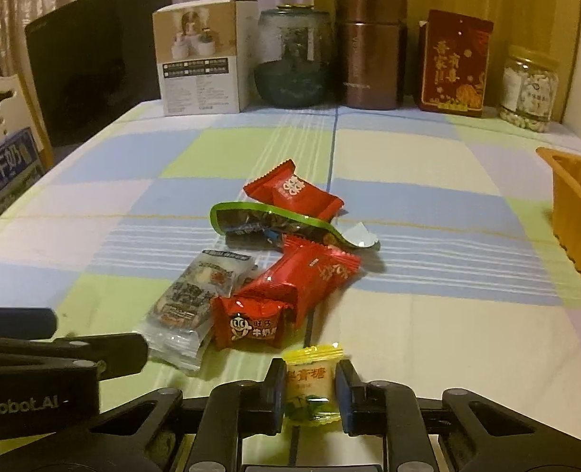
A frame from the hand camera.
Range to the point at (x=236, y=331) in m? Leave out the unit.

0.173

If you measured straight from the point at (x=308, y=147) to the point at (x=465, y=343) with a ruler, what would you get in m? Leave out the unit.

0.290

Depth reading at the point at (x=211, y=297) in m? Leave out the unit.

0.186

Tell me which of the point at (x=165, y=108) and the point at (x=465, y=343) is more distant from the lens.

point at (x=165, y=108)

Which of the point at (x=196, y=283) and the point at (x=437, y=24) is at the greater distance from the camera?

point at (x=437, y=24)

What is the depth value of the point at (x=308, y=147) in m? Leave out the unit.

0.403

